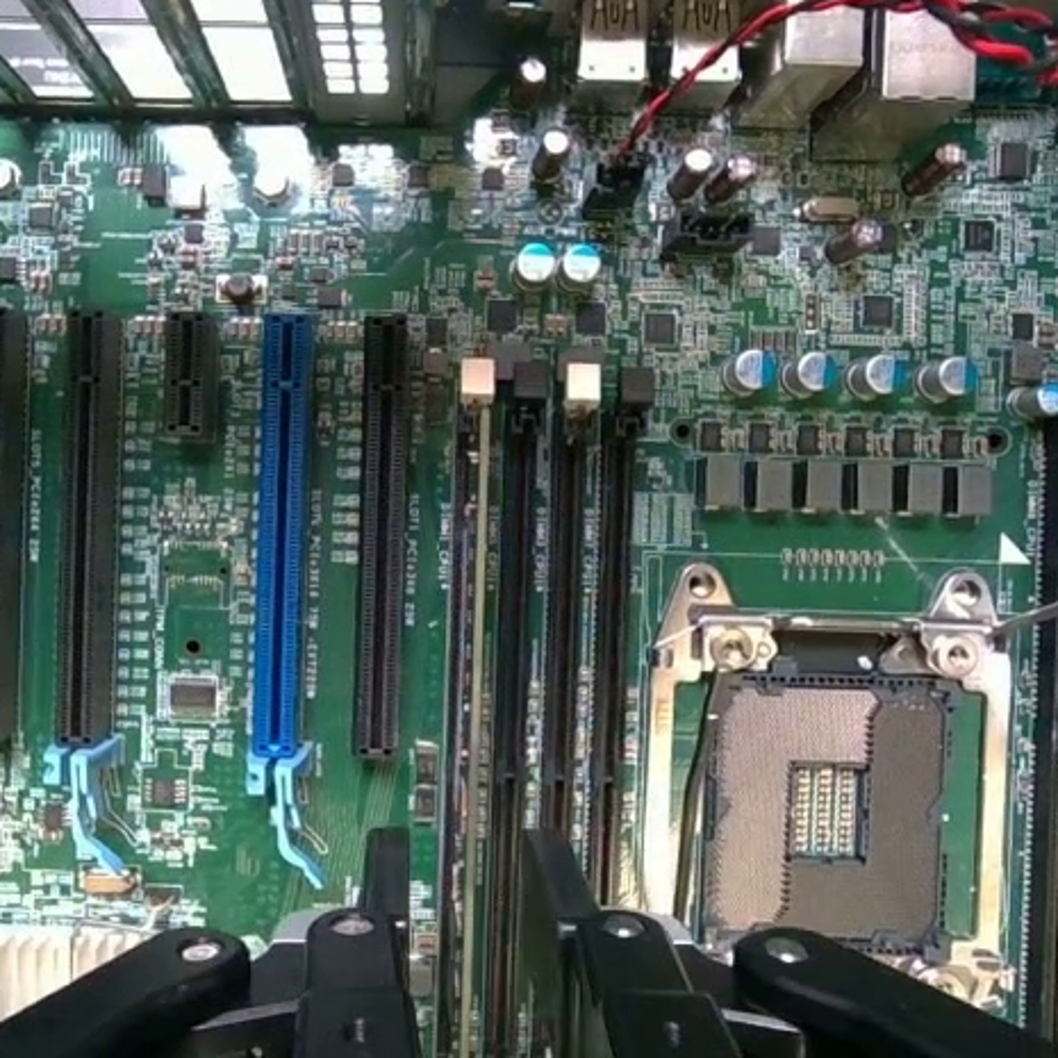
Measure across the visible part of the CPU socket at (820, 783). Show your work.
Physical span ≈ 7.8 cm
Edge pixels: (642, 779), (1006, 789)
Span in the image = sqrt((1006 - 642)^2 + (789 - 779)^2) = 364 px
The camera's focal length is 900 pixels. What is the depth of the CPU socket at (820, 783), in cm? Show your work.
Depth = focal length * physical span / span in the image = 900 * 7.8 / 364 = 19.3 cm
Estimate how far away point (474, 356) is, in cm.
19.1
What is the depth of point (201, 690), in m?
0.192
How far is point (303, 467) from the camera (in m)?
0.187
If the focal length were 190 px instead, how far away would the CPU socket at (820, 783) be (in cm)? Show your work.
Depth = focal length * physical span / span in the image = 190 * 7.8 / 364 = 4.1 cm
